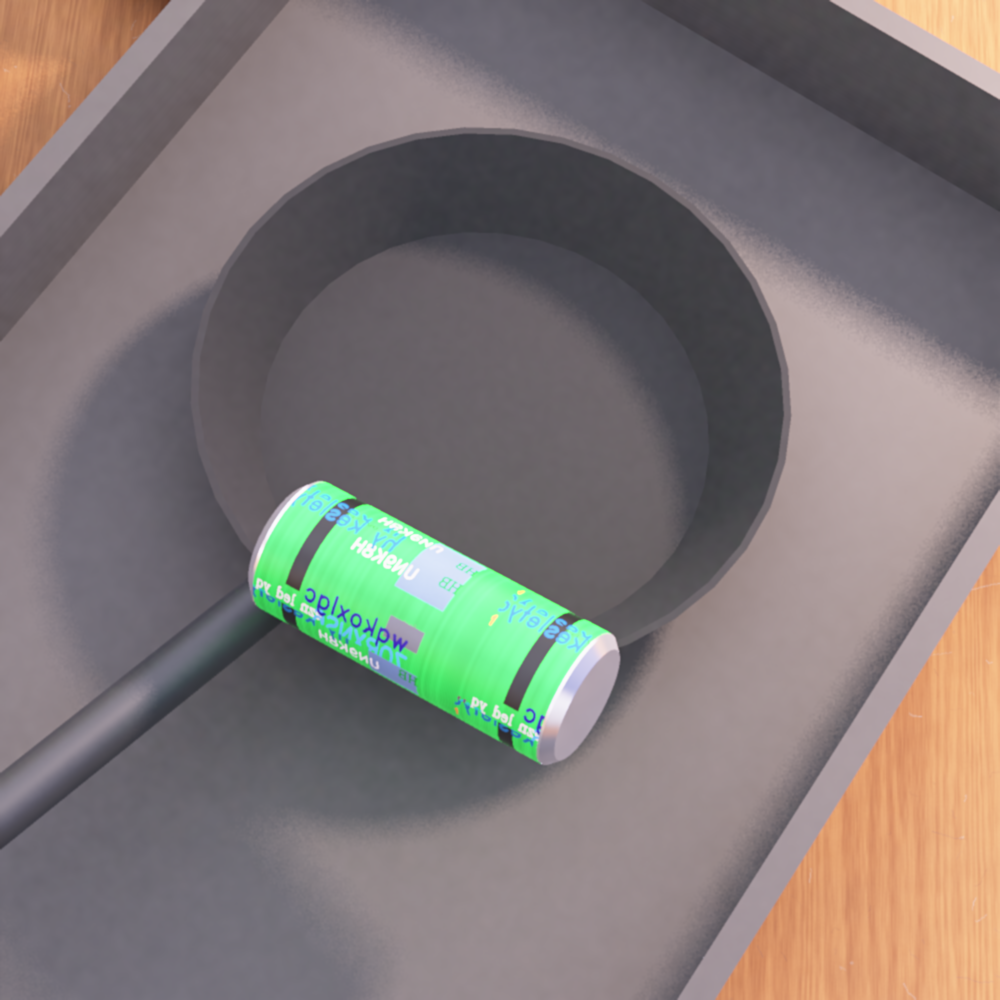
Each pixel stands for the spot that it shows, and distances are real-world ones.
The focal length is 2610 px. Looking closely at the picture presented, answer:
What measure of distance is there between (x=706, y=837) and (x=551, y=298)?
24.0 centimetres

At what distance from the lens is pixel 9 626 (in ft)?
3.38

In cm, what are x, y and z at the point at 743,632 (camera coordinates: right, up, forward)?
(9.8, -5.4, 105.5)

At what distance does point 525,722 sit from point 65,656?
8.28 inches

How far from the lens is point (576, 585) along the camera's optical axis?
105.3 centimetres

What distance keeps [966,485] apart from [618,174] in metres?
0.20

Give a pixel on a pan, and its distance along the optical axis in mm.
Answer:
[472,396], 1083 mm

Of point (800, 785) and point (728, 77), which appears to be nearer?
point (800, 785)

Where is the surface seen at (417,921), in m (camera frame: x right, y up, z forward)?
(-0.032, -0.161, 0.997)

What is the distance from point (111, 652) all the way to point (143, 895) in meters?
0.10

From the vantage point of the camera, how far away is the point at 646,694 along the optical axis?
3.416ft

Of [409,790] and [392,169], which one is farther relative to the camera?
[392,169]

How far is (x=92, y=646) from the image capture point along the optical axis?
1.03 metres

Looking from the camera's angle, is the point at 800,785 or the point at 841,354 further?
the point at 841,354

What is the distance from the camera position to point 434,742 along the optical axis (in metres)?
1.03

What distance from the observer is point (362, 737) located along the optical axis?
1.02 metres

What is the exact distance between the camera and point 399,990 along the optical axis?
38.82 inches

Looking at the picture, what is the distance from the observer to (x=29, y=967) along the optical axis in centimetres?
97.9
